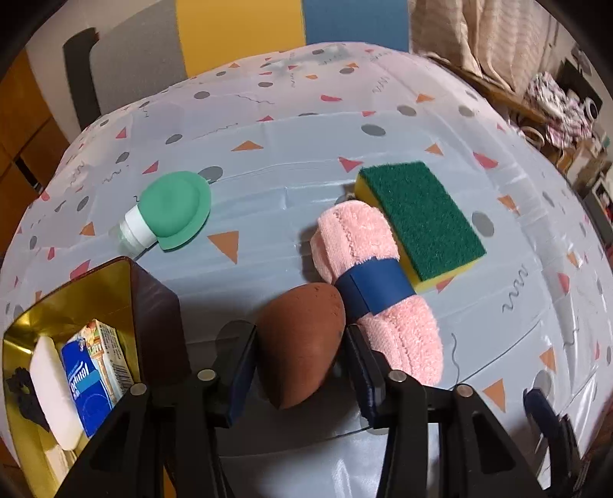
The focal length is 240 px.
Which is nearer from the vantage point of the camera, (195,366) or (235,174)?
(195,366)

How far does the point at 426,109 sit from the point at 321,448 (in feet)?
1.369

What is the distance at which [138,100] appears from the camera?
40.0 centimetres

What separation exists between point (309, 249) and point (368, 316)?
71mm

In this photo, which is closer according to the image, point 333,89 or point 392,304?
point 392,304

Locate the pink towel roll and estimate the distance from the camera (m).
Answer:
[377, 307], 0.114 m

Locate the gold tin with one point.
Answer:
(23, 326)

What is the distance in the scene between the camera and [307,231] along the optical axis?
0.570 feet

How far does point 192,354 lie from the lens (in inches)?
5.21

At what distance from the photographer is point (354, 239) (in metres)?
0.130

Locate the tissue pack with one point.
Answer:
[90, 377]

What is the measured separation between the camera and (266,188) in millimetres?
196

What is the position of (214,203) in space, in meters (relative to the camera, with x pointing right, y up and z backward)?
(-0.076, 0.055, -0.190)

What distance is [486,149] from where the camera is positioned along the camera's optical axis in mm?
214

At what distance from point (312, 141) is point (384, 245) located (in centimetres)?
16.3

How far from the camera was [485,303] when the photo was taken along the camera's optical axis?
0.144m

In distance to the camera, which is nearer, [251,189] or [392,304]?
[392,304]

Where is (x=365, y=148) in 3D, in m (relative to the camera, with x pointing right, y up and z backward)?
(0.070, 0.129, -0.225)

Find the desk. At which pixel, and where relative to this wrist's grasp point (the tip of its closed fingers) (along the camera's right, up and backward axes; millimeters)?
(307, 153), offset (6, 150, -89)

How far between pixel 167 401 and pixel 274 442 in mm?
77

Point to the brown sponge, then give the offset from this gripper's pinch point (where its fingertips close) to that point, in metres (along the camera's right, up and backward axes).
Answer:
(301, 345), offset (0.000, 0.001, 0.032)

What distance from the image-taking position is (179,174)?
16.8 cm
